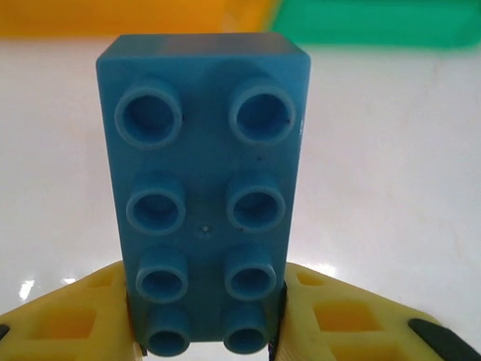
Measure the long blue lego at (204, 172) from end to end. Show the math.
Real size ≈ 6.3 cm
Edge pixels: (202, 35), (208, 341)
Size in the image = √((208 − 202)² + (341 − 35)²) = 306 px
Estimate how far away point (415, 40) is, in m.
0.183
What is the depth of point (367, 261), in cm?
23.6
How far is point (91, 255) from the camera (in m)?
0.203
